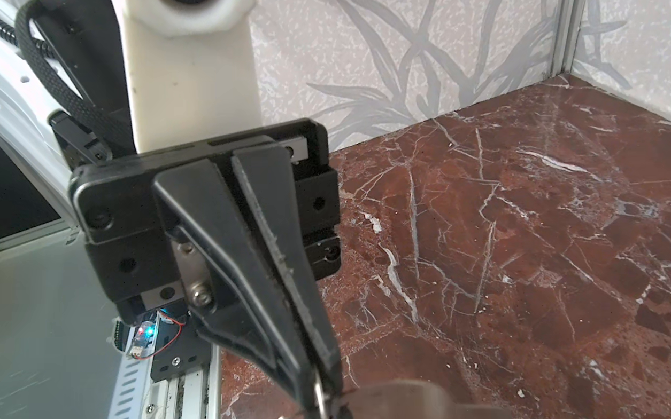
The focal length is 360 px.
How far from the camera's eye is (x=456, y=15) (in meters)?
0.683

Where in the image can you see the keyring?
[319,397]

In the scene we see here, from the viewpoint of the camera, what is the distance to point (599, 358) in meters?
0.342

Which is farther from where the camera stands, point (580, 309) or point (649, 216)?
point (649, 216)

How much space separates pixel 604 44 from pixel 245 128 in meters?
0.777

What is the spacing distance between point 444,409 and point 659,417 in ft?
0.552

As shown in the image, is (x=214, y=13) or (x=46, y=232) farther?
(x=46, y=232)

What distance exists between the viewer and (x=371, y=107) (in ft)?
2.438

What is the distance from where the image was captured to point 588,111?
0.624 m

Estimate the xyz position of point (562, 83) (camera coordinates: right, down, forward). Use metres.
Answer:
(0.429, -0.224, 0.706)

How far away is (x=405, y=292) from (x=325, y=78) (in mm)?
427

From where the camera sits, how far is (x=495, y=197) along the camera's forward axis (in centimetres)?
52.1

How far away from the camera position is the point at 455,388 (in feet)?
1.139

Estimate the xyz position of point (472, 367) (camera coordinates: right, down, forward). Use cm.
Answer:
(13.4, 14.6, 35.9)

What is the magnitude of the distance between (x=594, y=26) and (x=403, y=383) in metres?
0.707

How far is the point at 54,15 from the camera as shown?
15.7 cm

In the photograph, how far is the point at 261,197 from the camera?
116mm

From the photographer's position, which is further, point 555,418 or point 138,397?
point 138,397
